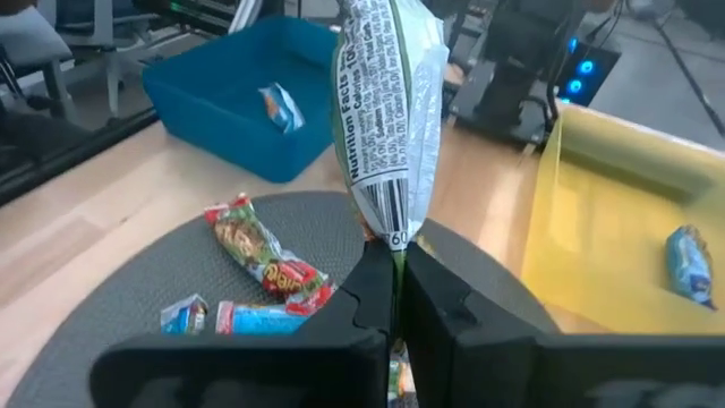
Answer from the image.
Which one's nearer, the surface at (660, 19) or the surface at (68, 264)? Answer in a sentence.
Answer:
Between the surface at (68, 264) and the surface at (660, 19), the nearer to the camera turns out to be the surface at (68, 264).
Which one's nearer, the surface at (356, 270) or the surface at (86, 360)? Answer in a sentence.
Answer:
Between the surface at (86, 360) and the surface at (356, 270), the nearer to the camera turns out to be the surface at (356, 270).
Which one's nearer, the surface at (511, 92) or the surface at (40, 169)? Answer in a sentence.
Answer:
Between the surface at (40, 169) and the surface at (511, 92), the nearer to the camera turns out to be the surface at (40, 169).
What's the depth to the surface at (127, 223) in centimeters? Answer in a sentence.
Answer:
Seen from the camera, the surface at (127, 223) lies at a depth of 31.0 cm.
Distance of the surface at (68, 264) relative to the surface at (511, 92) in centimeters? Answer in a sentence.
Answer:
A string stretched from the surface at (511, 92) to the surface at (68, 264) would measure 48.9 cm.
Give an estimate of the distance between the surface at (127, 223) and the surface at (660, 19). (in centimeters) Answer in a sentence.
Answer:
In the real scene, the surface at (127, 223) and the surface at (660, 19) are separated by 603.2 cm, point to point.
